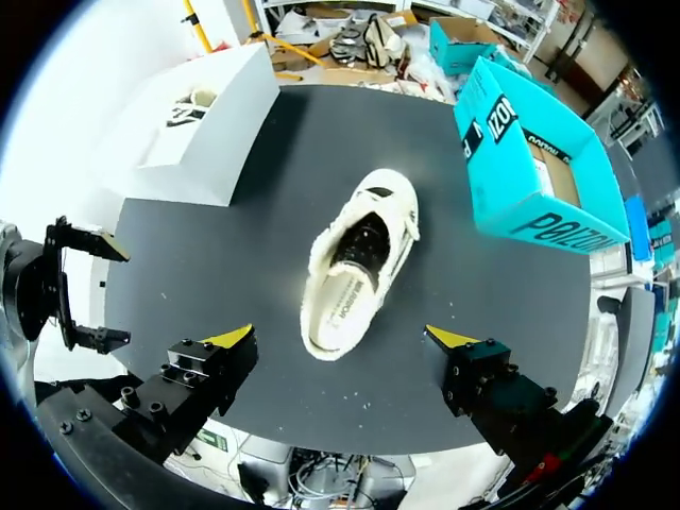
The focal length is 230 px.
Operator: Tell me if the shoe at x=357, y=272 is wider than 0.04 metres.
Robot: Yes
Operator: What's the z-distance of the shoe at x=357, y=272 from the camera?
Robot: 22.0 centimetres
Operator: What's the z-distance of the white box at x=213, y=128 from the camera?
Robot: 24.0 centimetres
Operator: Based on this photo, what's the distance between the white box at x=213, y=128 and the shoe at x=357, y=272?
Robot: 27.5 centimetres
